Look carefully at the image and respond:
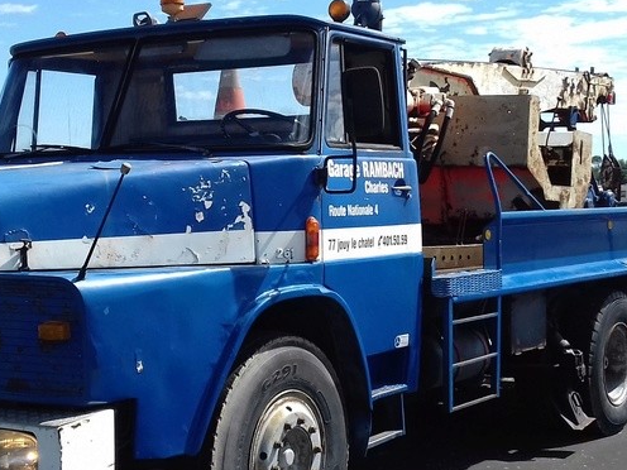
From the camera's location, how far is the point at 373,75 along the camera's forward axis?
532 centimetres

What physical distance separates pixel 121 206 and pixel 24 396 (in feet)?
2.64

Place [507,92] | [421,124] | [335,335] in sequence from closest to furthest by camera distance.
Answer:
[335,335] → [421,124] → [507,92]

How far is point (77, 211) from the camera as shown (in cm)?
411

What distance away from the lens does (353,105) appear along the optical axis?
5.23m

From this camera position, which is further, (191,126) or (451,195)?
(451,195)

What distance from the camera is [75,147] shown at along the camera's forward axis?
5.30m

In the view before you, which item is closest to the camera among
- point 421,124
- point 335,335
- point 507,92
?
point 335,335

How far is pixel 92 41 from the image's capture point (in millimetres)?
5477

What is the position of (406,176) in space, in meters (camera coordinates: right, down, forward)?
(0.48, -0.31, 5.71)

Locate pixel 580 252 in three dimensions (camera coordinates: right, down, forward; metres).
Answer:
(1.80, 0.11, 7.42)

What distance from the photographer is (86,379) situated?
3817 mm

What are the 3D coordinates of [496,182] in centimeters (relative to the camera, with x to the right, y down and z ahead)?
(115, -33, 692)

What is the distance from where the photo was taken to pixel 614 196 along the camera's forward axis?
9079 millimetres

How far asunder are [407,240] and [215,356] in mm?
1707

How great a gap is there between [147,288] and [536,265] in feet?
11.4

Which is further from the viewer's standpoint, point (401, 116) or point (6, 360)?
point (401, 116)

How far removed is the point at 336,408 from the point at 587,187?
4.10 m

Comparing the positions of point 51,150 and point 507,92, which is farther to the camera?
point 507,92

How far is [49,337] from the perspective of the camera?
12.5ft

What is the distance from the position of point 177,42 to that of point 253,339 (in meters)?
1.57

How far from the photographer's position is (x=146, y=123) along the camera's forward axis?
206 inches

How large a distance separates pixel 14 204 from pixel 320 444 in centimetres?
180
